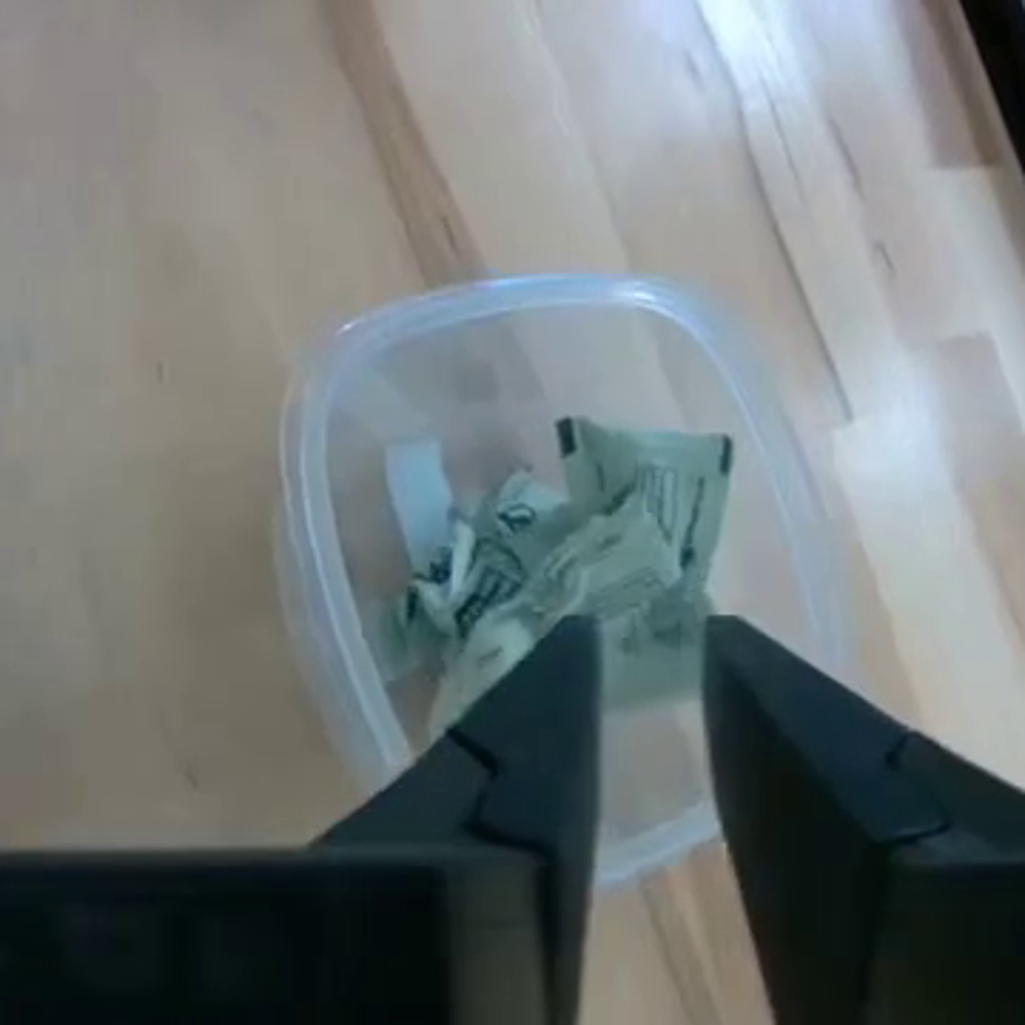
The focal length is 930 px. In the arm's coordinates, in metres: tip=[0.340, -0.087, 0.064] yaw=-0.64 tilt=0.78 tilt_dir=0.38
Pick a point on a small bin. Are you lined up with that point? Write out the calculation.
Small bin: pixel (491, 357)
Going straight down, the gripper lands at: (448, 705)
Gap right in the image ≈ 0.006 m
Gap up in the image ≈ 0.072 m
Image right, in the arm's axes = (cos(yaw), sin(yaw)) = (cos(-0.64), sin(-0.64)) = (0.802, -0.597)
Image up, in the arm's axes = (-sin(yaw), cos(yaw)) = (0.597, 0.802)
Move = gap right · image right + gap up · image up = 0.006 · (0.802, -0.597) + 0.072 · (0.597, 0.802) = (0.048, 0.054) m
New position = tip + move = (0.340, -0.087) + (0.048, 0.054) = (0.388, -0.033) m
Length of the move = √(0.048² + 0.054²) = 0.072 m
Lined up (within 0.02 m)? 0.072 ≥ 0.02, so no
